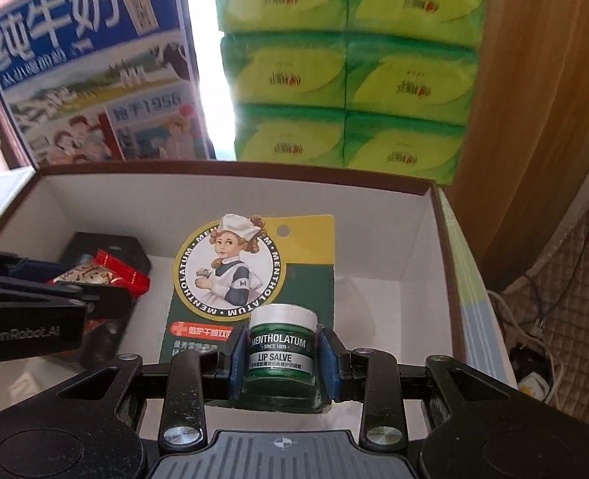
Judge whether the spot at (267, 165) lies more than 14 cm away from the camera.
Yes
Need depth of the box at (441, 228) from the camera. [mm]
Estimated at 195 mm.
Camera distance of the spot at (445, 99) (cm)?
Roughly 30.4 cm from the viewpoint.
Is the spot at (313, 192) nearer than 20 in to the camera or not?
Yes
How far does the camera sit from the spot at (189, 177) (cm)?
Approximately 24.4 cm.
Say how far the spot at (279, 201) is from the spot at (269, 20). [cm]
Straight line: 18.9 cm.
